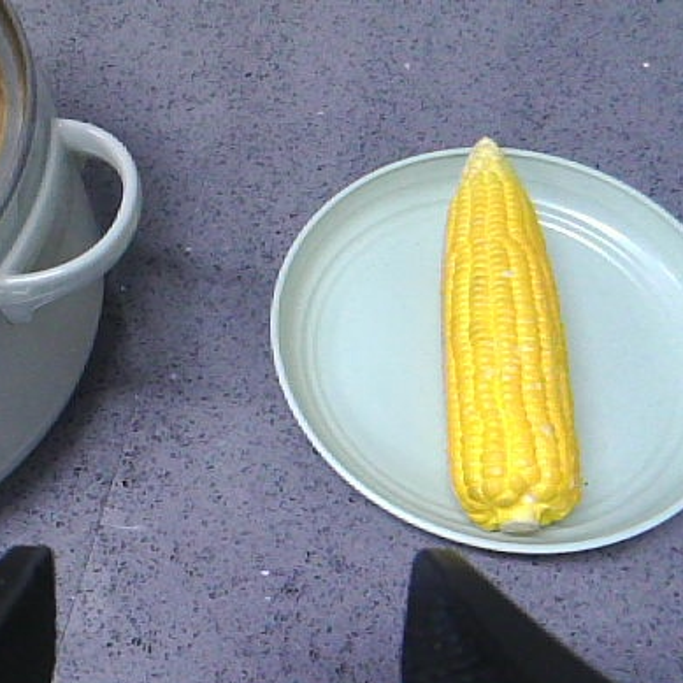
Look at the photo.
the corn at pixel x=511, y=438 sideways distance from gripper: right by 4.0 inches
distance camera to the green plate at pixel x=661, y=352: 14.9 inches
the green plate at pixel x=661, y=352 lateral offset from jaws: right by 7.2 inches
tool tip to the corn at pixel x=511, y=438 along axis: 7.6 inches
